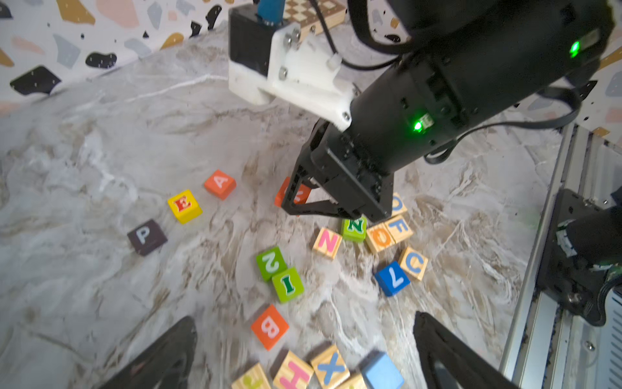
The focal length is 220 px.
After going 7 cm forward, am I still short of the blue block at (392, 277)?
Yes.
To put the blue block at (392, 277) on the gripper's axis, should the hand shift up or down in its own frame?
Down.
